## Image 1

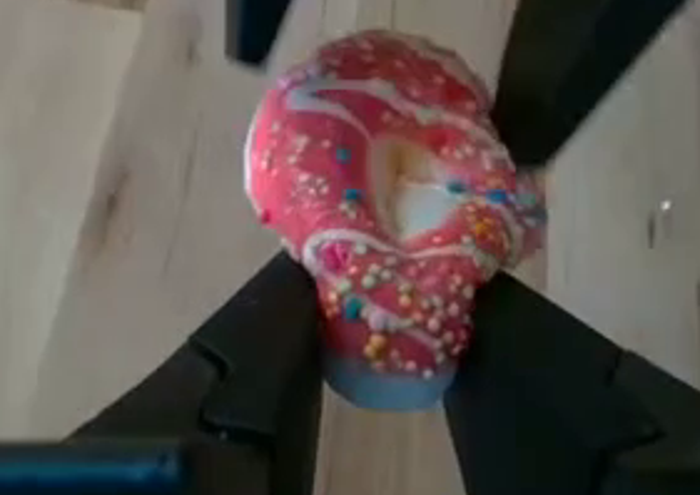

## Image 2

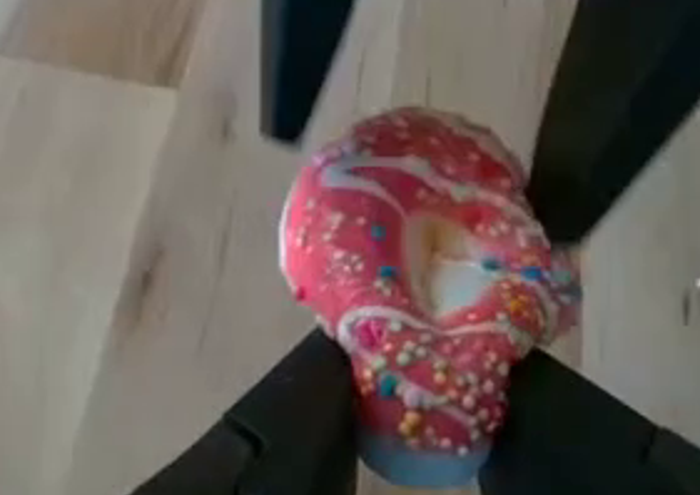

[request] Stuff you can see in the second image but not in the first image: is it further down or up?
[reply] up
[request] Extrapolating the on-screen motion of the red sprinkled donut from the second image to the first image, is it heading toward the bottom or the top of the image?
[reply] the top
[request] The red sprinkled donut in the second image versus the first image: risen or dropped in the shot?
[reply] dropped
